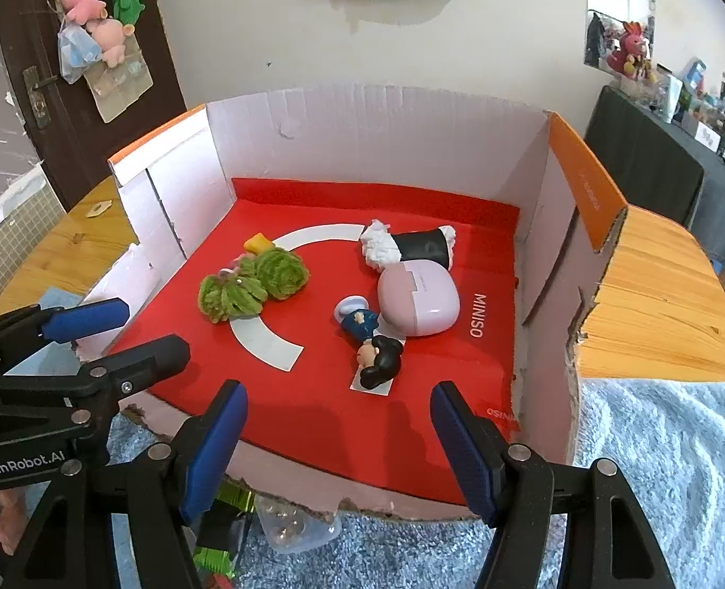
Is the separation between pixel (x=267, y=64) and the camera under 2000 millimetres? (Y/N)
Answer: Y
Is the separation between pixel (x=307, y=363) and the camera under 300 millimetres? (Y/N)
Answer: Y
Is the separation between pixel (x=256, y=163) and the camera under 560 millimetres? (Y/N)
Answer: Y
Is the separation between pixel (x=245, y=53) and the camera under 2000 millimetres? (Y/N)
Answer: Y
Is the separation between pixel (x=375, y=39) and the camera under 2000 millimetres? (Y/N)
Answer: Y
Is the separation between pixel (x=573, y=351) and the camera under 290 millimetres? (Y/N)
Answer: Y
